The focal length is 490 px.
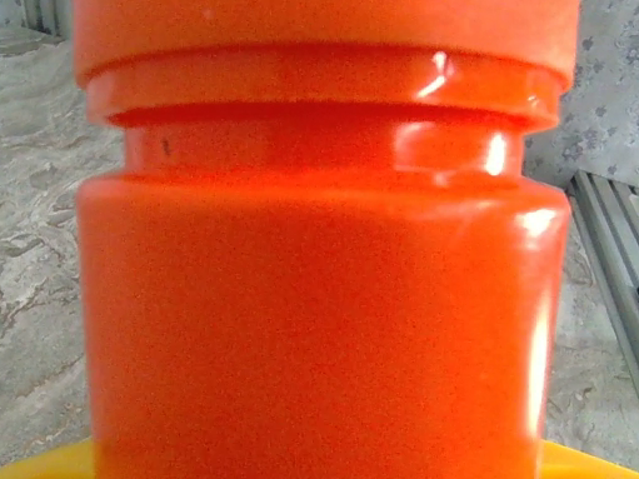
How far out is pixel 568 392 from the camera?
0.375m

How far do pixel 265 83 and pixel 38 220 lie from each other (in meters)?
0.386

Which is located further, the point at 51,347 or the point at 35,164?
the point at 35,164

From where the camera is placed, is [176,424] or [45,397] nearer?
[176,424]

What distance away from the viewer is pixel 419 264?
4.6 centimetres

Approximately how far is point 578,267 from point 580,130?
0.223 meters

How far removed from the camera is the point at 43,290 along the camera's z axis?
0.325 m

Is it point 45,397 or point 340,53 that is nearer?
point 340,53

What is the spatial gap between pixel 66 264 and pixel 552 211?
0.361 metres

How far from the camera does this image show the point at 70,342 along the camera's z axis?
303 mm

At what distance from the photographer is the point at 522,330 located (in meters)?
0.051

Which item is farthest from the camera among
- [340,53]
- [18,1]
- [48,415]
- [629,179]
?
[629,179]

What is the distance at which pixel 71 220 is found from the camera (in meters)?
0.379

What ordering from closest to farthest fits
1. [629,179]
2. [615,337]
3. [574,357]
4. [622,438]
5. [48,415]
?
1. [48,415]
2. [622,438]
3. [574,357]
4. [615,337]
5. [629,179]

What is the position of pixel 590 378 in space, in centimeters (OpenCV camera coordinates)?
(21.6, 11.1, 39.1)

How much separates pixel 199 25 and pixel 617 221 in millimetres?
654

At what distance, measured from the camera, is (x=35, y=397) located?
27.2cm

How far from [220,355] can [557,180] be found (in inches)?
28.47

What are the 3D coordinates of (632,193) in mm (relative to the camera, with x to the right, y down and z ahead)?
(408, -60, 654)

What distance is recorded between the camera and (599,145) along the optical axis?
2.111ft

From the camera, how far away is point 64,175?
1.360 ft

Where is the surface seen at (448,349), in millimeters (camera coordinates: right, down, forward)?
(12, 11, 48)

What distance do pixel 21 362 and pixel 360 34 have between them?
316mm
